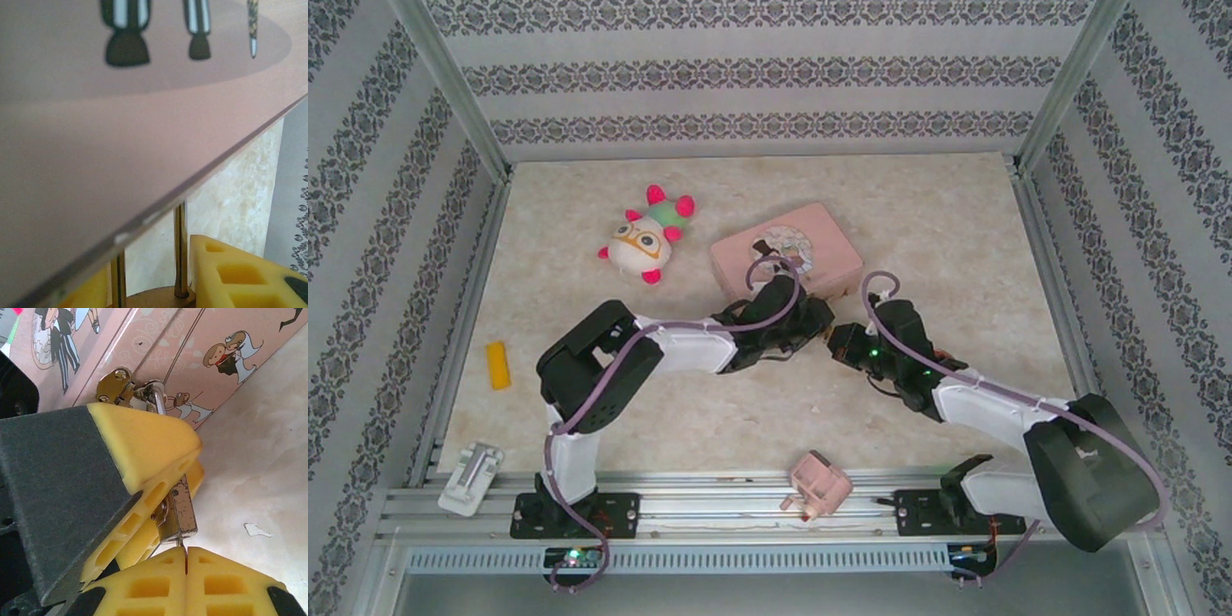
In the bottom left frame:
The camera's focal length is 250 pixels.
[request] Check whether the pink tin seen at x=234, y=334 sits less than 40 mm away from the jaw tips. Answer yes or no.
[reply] no
